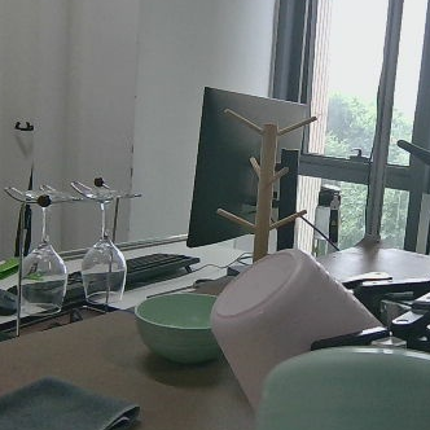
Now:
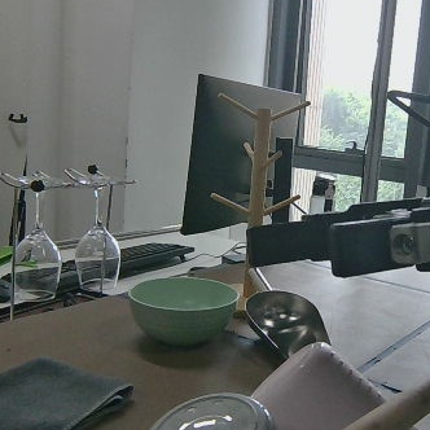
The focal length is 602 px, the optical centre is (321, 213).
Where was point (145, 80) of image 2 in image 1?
[151, 89]
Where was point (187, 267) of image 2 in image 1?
[192, 279]
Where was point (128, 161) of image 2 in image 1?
[134, 169]
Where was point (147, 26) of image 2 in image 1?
[152, 35]
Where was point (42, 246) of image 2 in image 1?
[48, 260]
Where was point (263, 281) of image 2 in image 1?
hidden
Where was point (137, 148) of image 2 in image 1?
[143, 156]
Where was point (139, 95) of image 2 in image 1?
[144, 104]
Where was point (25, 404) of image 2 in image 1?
[32, 426]
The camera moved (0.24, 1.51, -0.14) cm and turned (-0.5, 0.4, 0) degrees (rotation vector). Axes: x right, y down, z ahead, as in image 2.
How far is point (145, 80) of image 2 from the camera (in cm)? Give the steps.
Same point in image 1: (151, 89)
Lens distortion: small
With the camera's turn undone = (151, 89) rotated by (0.5, -0.4, 0) degrees = (146, 83)
Shift in y = 83 - 80 = 3 px, too small to triangulate
Depth by eye ≈ 249.8 cm
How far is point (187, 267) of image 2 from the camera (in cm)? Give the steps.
Same point in image 1: (192, 279)
Lens distortion: small
With the camera's turn undone = (192, 279) rotated by (0.5, -0.4, 0) degrees = (188, 274)
Shift in y = 274 - 267 = 7 px, too small to triangulate
Depth by eye ≈ 142.3 cm
